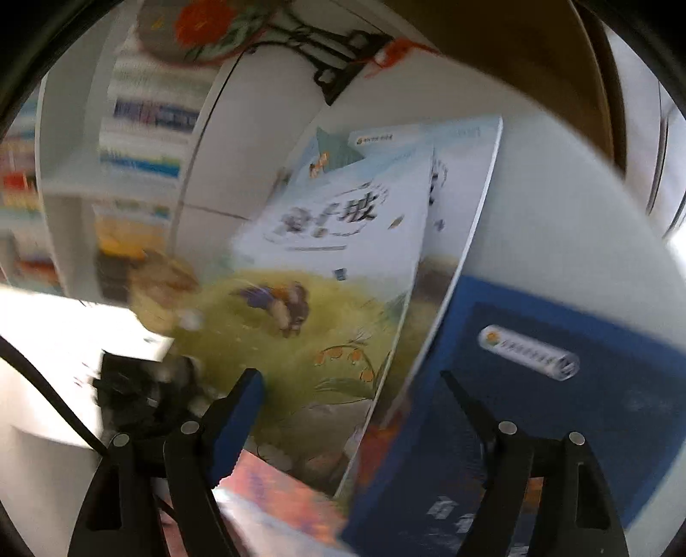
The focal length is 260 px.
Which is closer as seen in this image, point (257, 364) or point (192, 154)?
point (257, 364)

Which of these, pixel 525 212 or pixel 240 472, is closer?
pixel 525 212

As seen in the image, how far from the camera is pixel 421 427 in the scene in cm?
14.2

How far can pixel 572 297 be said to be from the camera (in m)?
0.095

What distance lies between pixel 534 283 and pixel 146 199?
0.648 metres

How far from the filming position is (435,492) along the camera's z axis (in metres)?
0.122

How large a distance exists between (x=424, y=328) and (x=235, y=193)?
49.9 centimetres

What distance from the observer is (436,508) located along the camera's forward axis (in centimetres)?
11.8

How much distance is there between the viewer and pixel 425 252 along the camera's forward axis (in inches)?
6.33

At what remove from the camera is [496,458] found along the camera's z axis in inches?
2.37

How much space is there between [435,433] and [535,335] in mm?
79

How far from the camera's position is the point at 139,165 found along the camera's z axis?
37.0cm

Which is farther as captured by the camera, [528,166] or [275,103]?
[275,103]

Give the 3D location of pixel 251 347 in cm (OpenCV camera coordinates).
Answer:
(-5.1, 2.4, 13.4)

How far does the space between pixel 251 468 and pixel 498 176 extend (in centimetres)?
50.4

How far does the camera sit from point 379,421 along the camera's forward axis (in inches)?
6.37

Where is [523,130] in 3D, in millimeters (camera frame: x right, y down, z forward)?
(116, -113, 115)

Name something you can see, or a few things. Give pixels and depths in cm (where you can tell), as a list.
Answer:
- dark blue book [535,385]: 10.1 cm
- meadow cover [343,239]
